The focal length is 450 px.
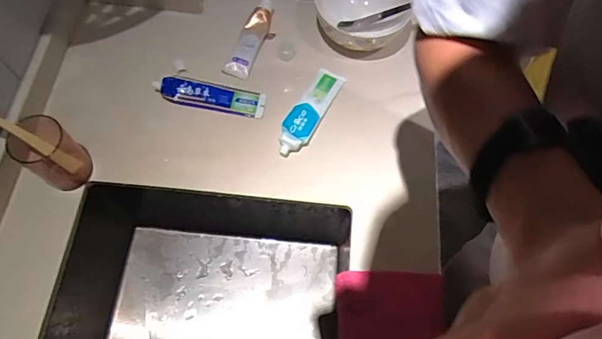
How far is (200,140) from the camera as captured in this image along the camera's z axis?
66.5cm

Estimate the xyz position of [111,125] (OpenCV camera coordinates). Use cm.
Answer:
(-28.6, -6.6, 67.6)

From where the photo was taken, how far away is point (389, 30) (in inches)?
28.68

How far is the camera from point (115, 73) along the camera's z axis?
71.5cm

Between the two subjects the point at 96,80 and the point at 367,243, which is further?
the point at 96,80

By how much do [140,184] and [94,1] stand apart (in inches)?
14.65

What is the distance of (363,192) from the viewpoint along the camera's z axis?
2.064 ft

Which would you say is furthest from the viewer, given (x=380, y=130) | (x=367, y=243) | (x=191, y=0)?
(x=191, y=0)

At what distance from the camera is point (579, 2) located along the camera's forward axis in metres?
0.248

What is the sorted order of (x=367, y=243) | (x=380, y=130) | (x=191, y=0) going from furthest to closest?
(x=191, y=0) → (x=380, y=130) → (x=367, y=243)

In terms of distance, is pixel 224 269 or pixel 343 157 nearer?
pixel 343 157

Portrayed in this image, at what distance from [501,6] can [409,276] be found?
38.3cm

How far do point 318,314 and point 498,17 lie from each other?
2.009ft

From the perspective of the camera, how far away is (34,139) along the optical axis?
0.569 meters

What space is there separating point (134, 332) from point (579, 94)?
0.744 m

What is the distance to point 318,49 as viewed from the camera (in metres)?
0.739

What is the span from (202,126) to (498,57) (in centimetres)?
46.9

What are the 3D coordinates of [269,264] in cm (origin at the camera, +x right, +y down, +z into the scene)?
(-5.7, 17.3, 81.6)

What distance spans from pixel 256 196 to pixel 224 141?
10.1cm

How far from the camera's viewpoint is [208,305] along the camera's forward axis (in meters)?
0.785

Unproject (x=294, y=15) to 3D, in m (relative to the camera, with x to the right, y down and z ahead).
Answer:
(-0.012, -0.264, 0.761)

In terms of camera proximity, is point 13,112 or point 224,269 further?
point 224,269

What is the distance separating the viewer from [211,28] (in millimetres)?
749
